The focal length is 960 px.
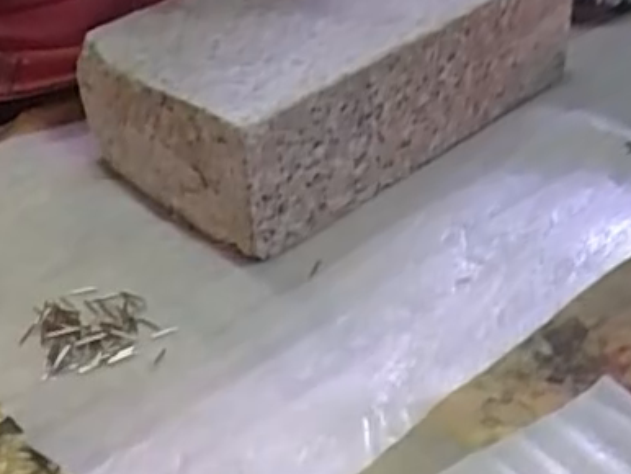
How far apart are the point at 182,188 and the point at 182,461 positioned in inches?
6.61

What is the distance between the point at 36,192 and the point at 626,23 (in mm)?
398

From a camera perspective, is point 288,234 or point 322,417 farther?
point 288,234

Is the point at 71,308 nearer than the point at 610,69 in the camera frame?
Yes

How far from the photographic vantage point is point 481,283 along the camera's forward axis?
1.368ft

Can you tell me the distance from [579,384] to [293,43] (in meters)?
0.21

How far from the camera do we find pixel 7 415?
0.39 metres

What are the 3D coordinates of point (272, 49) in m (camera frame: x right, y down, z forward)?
(-0.021, -0.090, 0.458)

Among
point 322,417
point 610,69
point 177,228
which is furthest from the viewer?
point 610,69

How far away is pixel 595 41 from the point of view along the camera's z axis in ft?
2.04

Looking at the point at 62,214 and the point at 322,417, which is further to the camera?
the point at 62,214

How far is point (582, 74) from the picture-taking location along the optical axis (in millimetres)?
583

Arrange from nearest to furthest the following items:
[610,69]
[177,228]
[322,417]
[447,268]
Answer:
[322,417] < [447,268] < [177,228] < [610,69]

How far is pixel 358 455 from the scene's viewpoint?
33.5 centimetres

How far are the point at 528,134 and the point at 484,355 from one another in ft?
0.66

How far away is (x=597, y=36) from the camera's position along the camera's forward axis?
627 mm

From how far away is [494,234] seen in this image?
44.9 centimetres

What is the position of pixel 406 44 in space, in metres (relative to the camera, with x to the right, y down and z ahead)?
(0.044, -0.093, 0.462)

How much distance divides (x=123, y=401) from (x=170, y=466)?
5.4cm

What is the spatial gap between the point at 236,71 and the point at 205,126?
0.117 ft

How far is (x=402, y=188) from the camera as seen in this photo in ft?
1.66

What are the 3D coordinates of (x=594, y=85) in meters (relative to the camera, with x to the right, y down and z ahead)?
(0.164, -0.089, 0.568)

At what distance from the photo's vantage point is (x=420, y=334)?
0.39 metres
